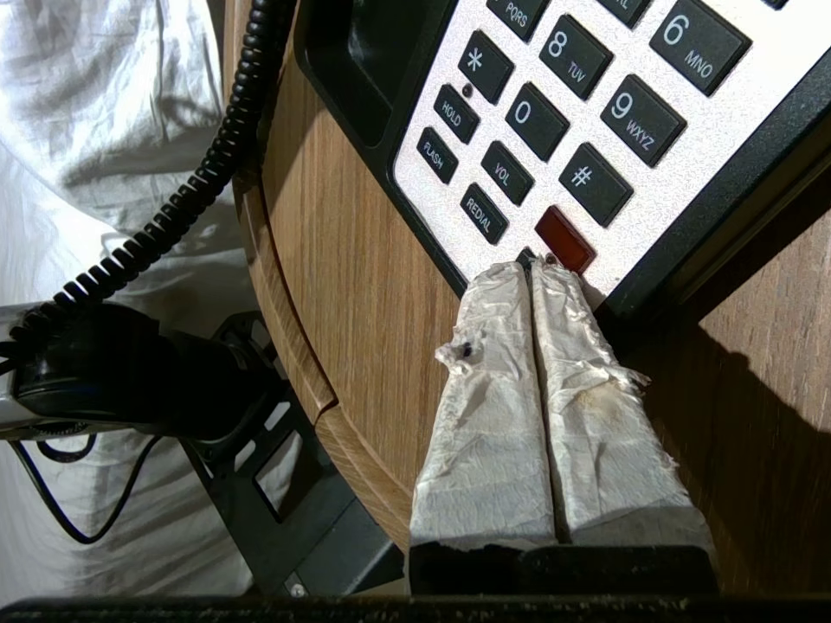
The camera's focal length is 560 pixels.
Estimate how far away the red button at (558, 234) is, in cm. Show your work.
Actual size ≈ 1.6 cm
Edges: (543, 216), (587, 267)
Size in pixels = √((587 − 543)² + (267 − 216)²) = 67 px
Depth = focal length × actual size / size in pixels = 560 × 1.6 / 67 = 13.4 cm
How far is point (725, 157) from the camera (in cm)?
9.9
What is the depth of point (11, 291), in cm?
76.6
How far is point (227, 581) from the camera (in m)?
0.884
